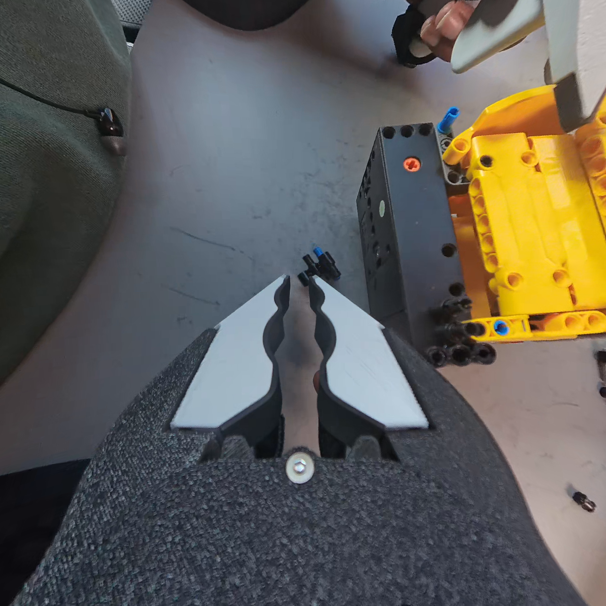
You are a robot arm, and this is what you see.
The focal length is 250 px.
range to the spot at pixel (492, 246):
4 inches
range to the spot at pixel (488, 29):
4 inches
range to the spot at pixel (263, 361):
3 inches
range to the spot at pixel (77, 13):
5 inches
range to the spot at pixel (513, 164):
4 inches
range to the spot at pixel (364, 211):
6 inches
